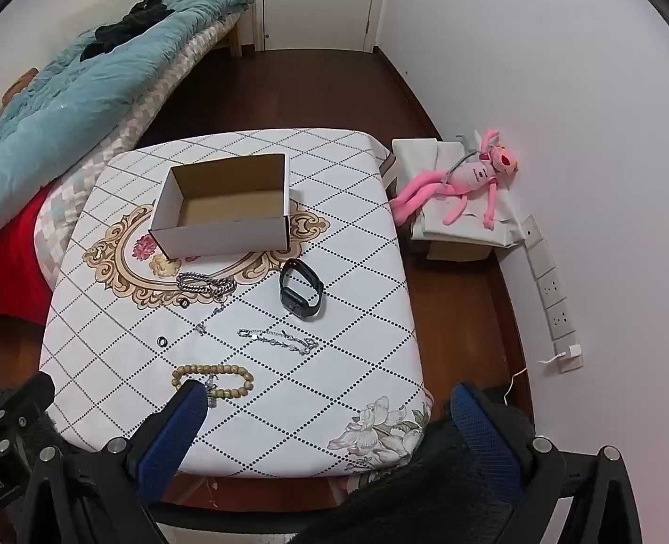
[request] Depth comparison between the spot at pixel (448, 114) and the spot at pixel (537, 182): which is farther?
[reply] My answer is the spot at pixel (448, 114).
[request] Depth reading at the spot at pixel (518, 200) (cm)?
[reply] Around 71.0 centimeters.
[request] Compared with the spot at pixel (317, 83), is the spot at pixel (113, 390) farther from the camera?
[reply] No
[request] Which is the more distant of the spot at pixel (168, 506) and the spot at pixel (484, 416)?
[reply] My answer is the spot at pixel (168, 506).
